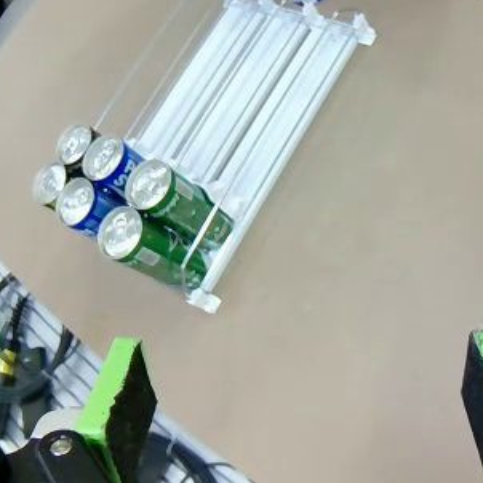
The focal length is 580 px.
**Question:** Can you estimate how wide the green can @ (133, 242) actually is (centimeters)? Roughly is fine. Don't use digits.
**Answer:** five centimetres

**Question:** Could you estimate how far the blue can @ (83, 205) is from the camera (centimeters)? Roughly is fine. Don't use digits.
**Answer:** fifty-five centimetres

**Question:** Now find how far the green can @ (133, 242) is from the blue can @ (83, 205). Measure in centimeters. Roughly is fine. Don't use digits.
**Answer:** eight centimetres

